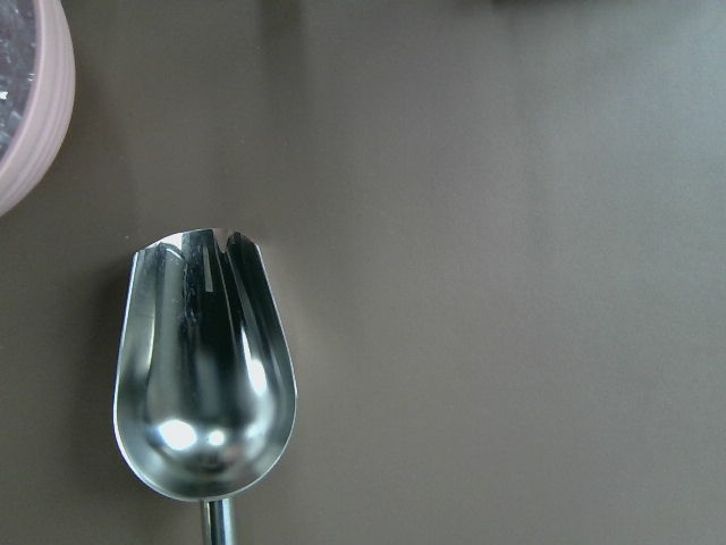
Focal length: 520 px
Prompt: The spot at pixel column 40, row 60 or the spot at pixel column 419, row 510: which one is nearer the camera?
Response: The spot at pixel column 40, row 60 is nearer the lens.

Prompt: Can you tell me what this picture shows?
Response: A shiny metal scoop lies on a plain grey-brown surface, with part of a pale pink round container in the upper left corner.

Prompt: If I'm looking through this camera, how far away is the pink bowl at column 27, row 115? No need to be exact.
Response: It's roughly 22 cm from the lens.

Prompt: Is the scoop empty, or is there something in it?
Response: The scoop looks empty.

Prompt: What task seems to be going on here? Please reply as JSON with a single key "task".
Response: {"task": "possibly getting ready to scoop something from a round container"}

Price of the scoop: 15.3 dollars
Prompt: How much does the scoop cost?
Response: The scoop costs 15.3 dollars.

